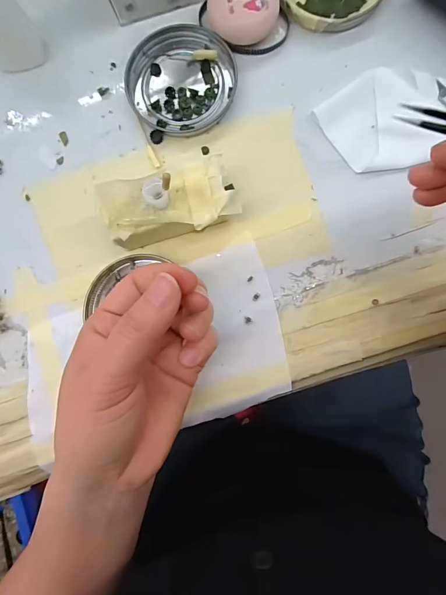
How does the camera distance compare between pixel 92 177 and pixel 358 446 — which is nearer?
pixel 92 177

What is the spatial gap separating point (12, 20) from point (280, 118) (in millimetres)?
193

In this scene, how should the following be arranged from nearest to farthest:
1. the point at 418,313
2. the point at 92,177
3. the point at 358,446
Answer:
the point at 418,313 → the point at 92,177 → the point at 358,446

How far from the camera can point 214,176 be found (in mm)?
211

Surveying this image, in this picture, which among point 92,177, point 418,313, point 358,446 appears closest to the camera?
point 418,313

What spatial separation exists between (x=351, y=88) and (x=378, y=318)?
0.538 ft

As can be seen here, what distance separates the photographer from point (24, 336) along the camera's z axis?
9.66 inches

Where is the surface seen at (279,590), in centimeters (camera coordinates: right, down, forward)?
(2.8, 14.6, 16.8)

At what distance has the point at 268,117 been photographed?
9.69 inches

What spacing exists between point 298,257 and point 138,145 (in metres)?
0.144

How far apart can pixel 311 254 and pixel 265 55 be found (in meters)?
0.152

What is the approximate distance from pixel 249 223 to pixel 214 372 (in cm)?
10.7

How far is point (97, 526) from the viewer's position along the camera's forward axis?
0.180m

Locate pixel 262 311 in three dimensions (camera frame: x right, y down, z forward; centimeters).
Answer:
(2.8, 1.0, 23.6)

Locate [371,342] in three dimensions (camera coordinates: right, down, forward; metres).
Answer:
(0.101, 0.031, 0.229)

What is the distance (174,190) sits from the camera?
8.36 inches

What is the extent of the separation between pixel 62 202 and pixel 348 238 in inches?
8.25

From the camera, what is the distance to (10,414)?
0.239 metres

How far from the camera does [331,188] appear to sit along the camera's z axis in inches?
9.36

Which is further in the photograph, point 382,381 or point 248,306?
point 382,381

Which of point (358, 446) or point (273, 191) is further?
point (358, 446)

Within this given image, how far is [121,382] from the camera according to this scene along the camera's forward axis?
14.8cm

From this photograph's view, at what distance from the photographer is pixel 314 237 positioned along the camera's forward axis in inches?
9.34
